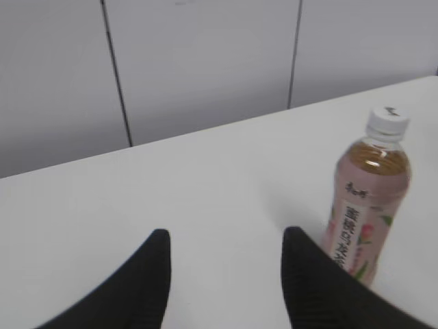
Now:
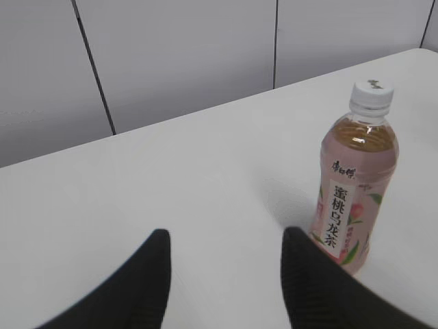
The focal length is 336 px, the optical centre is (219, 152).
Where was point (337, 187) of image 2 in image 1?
[348, 207]
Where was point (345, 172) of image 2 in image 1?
[358, 193]
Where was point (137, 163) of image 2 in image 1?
[153, 174]
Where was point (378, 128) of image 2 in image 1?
[391, 153]
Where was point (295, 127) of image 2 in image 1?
[308, 148]
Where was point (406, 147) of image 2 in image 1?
[418, 173]
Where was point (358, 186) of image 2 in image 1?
[370, 208]
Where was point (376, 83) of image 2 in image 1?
[393, 110]
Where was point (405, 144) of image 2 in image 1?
[417, 170]
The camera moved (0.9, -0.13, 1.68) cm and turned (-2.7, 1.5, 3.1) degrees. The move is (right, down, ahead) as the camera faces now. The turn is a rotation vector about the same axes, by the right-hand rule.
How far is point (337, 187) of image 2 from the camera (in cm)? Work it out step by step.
Same point in image 1: (348, 207)
Lens distortion: small
Corrected for the turn = (348, 207) rotated by (2.7, -1.5, -3.1) degrees = (340, 184)
Shift in x = 340 - 337 = 3 px, too small to triangulate
Depth by eye ≈ 30.4 cm
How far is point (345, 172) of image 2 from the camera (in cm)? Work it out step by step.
Same point in image 1: (358, 193)
Lens distortion: small
Corrected for the turn = (358, 193) rotated by (2.7, -1.5, -3.1) degrees = (349, 169)
Shift in x = 349 - 345 = 4 px, too small to triangulate
Depth by eye ≈ 28.8 cm
